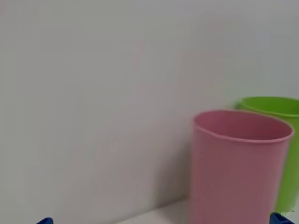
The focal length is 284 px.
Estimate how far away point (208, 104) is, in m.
0.591
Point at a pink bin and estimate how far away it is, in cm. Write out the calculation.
Position in the image: (238, 182)
Edge pixels: (190, 182), (279, 187)
Size in the image = √((279 − 190)² + (187 − 182)²) = 89 px
True size ≈ 14.2 cm
Distance from the camera = focal length × true size ÷ size in the image = 284 × 14.2 ÷ 89 = 45.3 cm
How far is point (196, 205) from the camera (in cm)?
47.6
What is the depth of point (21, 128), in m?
0.423
